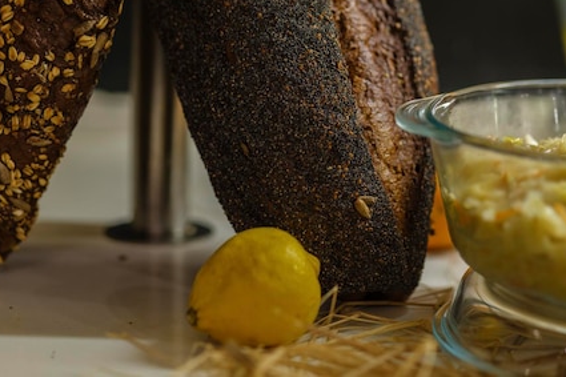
How far is the yellow lemon at (256,289) from me, looking through this camera?
a. 304.4 centimeters
b. 83.6 centimeters
c. 580.8 centimeters
d. 159.5 centimeters
Answer:
b. 83.6 centimeters
How far is the metal stand base at (148,236) from me, looking through this camera?
a. 222.9 centimeters
b. 104.7 centimeters
Answer:
b. 104.7 centimeters
How far is the seeded bread loaf at (289,28) from me, looking through this camera?
a. 88.7 centimeters
b. 54.5 centimeters
Answer:
a. 88.7 centimeters
How far is the surface at (385,185) from me, looking through this camera?
a. 48.7 centimeters
b. 89.9 centimeters
Answer:
b. 89.9 centimeters
How far is the surface at (0,133) from me, looking through this camera?
a. 44.2 centimeters
b. 90.2 centimeters
c. 183.9 centimeters
d. 21.7 centimeters
Answer:
b. 90.2 centimeters
How far is the surface at (364,123) from me, looking through this camera?
a. 354.3 centimeters
b. 224.4 centimeters
c. 142.1 centimeters
d. 90.0 centimeters
Answer:
d. 90.0 centimeters
